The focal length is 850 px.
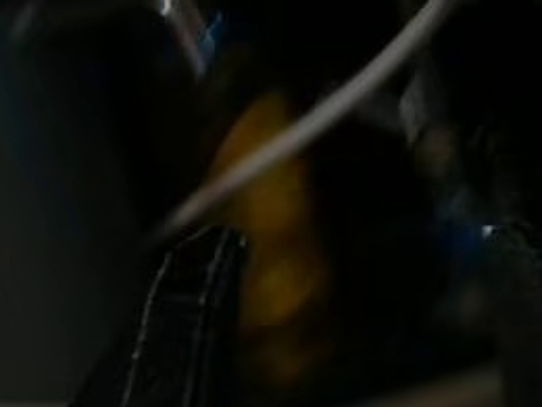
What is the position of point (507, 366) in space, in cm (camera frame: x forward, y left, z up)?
(9.5, -2.6, -1.8)

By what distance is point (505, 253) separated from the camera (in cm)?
10.0

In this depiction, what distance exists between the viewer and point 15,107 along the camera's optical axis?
410 mm

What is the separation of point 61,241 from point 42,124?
5.8cm

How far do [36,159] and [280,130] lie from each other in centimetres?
14.3

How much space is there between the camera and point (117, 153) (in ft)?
1.455

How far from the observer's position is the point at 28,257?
16.63 inches

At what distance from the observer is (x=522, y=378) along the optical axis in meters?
0.090

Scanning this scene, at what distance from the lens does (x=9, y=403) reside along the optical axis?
0.433m

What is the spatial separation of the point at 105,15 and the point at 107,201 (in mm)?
96

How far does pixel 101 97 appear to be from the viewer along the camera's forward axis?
435 millimetres

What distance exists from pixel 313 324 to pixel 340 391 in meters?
0.049

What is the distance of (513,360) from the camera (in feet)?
0.305

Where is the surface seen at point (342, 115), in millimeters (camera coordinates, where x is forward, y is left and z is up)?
(424, -36, 45)

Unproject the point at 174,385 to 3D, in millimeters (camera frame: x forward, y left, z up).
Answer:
(77, 9, -16)

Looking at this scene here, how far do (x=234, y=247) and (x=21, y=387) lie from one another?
1.177 feet

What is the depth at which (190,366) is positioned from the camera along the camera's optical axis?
7.9 centimetres

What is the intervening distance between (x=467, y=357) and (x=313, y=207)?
0.401 ft
